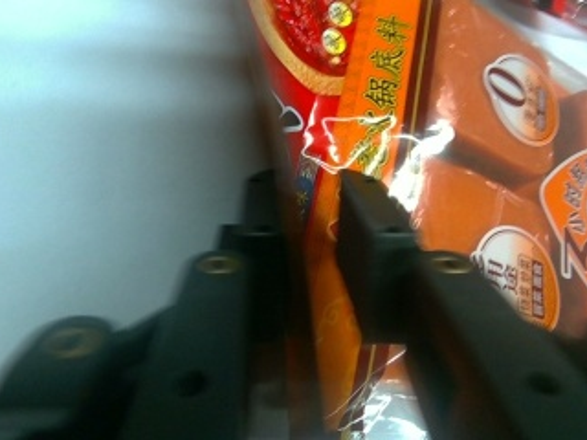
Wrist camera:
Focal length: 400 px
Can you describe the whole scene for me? A dark two-fingered gripper reaches in from the bottom of the view, with its fingers around the edge of a shiny, colorful food package. The package is red and orange with Chinese writing and pictures of reddish-orange blocks. To the left is a plain, pale grey surface.
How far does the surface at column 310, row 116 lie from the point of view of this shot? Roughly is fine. approx. 101 mm
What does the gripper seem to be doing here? Grasping a food package by its edge
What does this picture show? It shows a close-up of a black gripper at the edge of a glossy red and orange package of hotpot seasoning with Chinese text.
